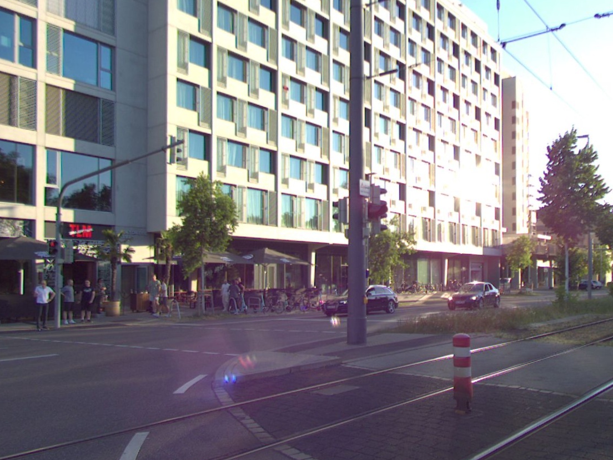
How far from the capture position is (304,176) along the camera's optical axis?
42.2 meters

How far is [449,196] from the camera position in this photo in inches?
2341

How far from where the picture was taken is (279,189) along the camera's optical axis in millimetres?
39704

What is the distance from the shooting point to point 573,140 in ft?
79.1

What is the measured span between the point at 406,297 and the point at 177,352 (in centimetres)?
3845

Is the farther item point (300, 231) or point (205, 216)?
point (300, 231)

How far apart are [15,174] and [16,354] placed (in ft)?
249

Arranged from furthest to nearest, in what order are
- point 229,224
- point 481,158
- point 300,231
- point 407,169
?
point 481,158
point 407,169
point 300,231
point 229,224

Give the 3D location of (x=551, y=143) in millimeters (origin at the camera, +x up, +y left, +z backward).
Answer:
(3893, -11234, -24781)

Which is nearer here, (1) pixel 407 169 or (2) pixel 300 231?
(2) pixel 300 231

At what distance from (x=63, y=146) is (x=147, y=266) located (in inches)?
307

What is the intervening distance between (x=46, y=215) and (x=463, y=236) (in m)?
45.3

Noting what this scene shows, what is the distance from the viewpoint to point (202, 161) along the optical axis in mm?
35142

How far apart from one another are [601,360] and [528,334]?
14.0ft

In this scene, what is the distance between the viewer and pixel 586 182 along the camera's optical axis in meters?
22.9

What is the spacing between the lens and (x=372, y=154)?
48595mm

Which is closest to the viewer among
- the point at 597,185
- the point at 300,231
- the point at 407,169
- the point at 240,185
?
the point at 597,185

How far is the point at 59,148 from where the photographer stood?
30568mm

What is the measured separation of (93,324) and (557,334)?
17.9 metres

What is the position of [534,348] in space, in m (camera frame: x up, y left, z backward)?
(-2.36, -4.71, -10.98)

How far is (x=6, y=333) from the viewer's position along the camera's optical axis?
20082 mm

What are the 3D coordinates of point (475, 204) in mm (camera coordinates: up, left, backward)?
(2892, -19898, -64022)

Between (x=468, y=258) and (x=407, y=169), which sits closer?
(x=407, y=169)
